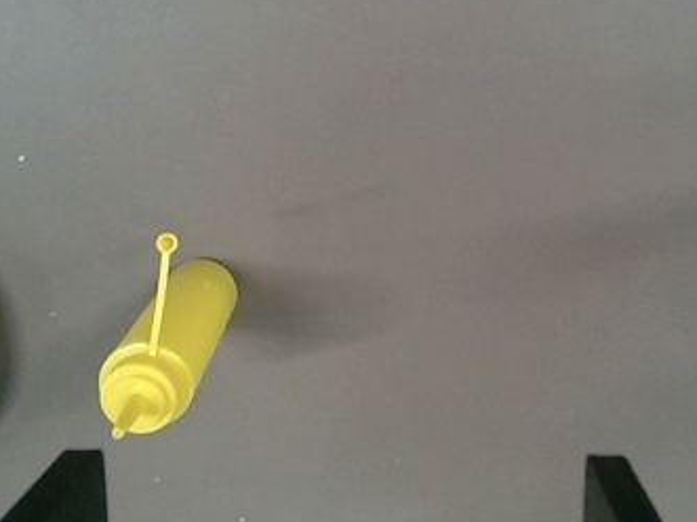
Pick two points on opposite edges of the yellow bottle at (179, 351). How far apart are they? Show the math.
Actual size: about 4.5 cm
Edges: (131, 330), (208, 364)
Apparent size = sqrt((208 - 131)^2 + (364 - 330)^2) = 84 px
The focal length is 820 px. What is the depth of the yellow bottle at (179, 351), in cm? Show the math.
Depth = focal length * actual size / apparent size = 820 * 4.5 / 84 = 43.9 cm
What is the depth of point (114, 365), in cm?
40.2
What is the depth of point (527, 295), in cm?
54.5
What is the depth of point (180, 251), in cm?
53.5
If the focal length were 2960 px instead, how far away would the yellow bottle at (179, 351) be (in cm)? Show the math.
Depth = focal length * actual size / apparent size = 2960 * 4.5 / 84 = 158.6 cm
